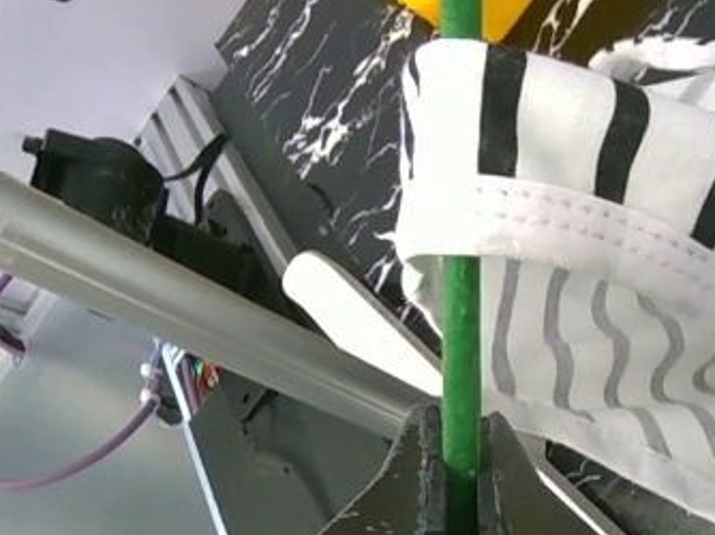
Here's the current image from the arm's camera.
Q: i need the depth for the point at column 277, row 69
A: The depth is 678mm.
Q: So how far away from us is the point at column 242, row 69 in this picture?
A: 725mm from the camera.
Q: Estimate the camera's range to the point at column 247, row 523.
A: About 478mm from the camera.
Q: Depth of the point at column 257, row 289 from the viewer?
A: About 550mm from the camera.
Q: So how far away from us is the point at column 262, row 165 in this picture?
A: That's 640mm.
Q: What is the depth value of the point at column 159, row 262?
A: Around 261mm.
